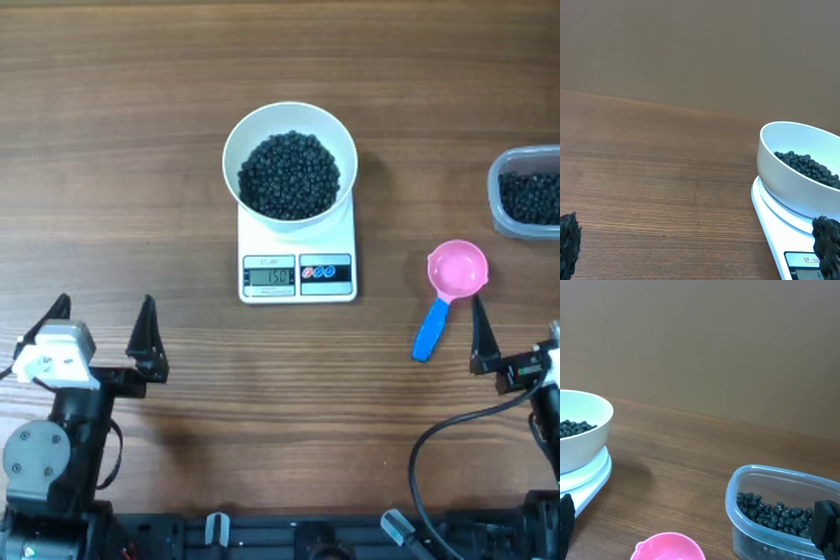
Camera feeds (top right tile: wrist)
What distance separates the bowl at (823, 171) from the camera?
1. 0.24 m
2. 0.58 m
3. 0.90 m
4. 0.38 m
4.

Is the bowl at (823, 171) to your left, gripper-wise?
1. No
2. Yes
1.

